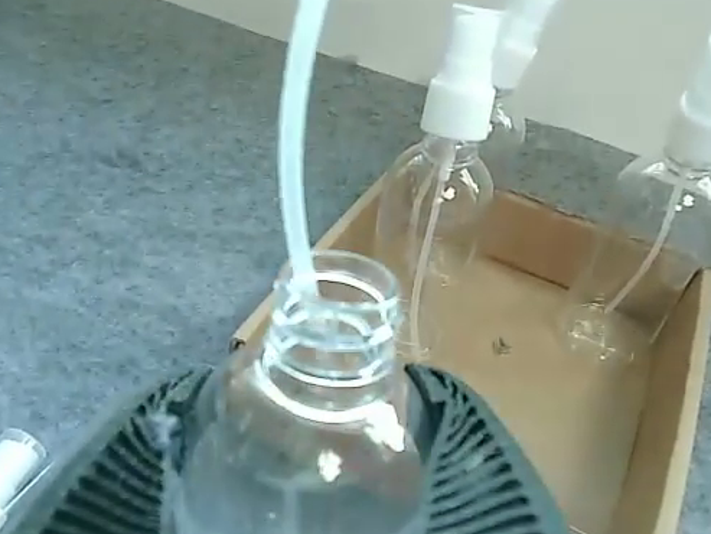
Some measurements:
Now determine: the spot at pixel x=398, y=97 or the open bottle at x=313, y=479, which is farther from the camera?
The spot at pixel x=398, y=97
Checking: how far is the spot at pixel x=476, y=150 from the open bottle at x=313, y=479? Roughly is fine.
15 centimeters
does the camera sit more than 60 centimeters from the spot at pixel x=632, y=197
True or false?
False
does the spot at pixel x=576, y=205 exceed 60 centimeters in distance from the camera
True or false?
False
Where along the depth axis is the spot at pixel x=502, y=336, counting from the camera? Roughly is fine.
30 centimeters
